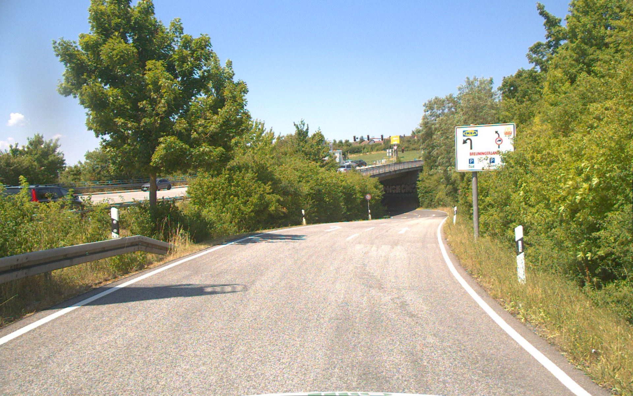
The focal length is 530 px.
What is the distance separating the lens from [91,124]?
15.1 m

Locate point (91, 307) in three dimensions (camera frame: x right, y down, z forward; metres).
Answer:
(-2.94, 1.38, 6.81)

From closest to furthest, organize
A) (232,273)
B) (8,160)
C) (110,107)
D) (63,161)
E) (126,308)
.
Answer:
(126,308) < (232,273) < (110,107) < (8,160) < (63,161)

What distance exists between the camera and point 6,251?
781 cm

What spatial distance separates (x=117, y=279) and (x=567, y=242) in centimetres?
788

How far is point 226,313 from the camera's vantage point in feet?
22.2

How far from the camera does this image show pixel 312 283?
899 centimetres

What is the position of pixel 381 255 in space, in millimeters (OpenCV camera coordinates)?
(1528, 1459, 13490)

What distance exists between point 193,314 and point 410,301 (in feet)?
10.2

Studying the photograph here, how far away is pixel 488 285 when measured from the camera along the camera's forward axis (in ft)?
29.8

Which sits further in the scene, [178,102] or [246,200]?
[246,200]

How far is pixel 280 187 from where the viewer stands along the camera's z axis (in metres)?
28.9

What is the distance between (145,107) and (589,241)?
12.4m

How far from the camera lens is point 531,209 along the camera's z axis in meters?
12.5

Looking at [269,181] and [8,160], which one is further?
[8,160]

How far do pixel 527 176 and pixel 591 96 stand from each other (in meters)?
2.38

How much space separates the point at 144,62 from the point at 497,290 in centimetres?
1256

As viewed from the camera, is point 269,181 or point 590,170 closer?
point 590,170

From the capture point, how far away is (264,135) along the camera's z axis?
124 ft

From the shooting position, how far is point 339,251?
47.1 ft

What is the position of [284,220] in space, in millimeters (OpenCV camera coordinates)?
(-1962, 1305, 27990)

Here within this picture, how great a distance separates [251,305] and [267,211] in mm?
19380

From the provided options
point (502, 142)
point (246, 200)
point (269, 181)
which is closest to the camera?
point (502, 142)
